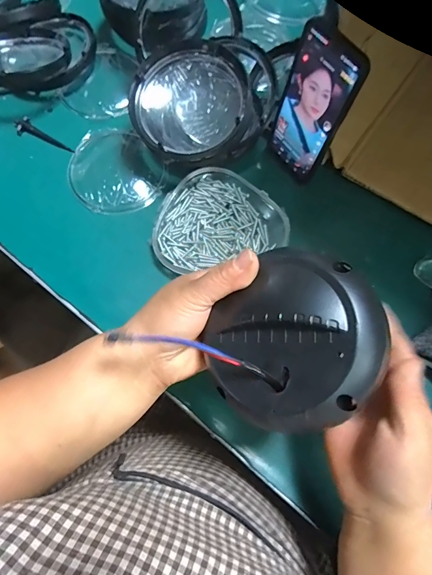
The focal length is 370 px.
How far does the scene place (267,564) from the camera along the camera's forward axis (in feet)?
0.91

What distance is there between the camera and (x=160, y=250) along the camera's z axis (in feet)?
1.38

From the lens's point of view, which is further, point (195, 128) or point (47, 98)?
point (47, 98)

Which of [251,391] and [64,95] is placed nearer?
[251,391]

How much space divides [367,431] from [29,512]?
0.24 metres

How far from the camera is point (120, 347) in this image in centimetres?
27.5

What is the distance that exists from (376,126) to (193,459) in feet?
1.55

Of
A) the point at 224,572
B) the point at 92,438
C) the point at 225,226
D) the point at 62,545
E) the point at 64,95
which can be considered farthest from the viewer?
the point at 64,95

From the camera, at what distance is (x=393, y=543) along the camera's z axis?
0.25 m

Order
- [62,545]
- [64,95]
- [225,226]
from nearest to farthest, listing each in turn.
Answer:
1. [62,545]
2. [225,226]
3. [64,95]

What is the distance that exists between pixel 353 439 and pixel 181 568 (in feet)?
0.50

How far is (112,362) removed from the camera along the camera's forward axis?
275 millimetres

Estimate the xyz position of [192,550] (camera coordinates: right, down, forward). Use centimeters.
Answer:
(-1.6, 18.0, 25.2)

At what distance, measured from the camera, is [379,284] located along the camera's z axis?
0.45 meters

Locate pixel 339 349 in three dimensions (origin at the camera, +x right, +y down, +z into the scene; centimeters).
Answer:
(7.8, 3.9, 23.3)

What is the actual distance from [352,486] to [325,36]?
1.267 ft

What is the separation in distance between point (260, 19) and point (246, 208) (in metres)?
0.33

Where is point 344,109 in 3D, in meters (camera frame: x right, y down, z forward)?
(0.126, -0.176, 0.363)

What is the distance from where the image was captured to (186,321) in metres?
0.27

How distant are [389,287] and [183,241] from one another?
0.831 feet

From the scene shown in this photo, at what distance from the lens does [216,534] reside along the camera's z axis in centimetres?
28.7

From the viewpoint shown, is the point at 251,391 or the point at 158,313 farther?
the point at 158,313

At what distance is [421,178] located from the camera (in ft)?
1.51
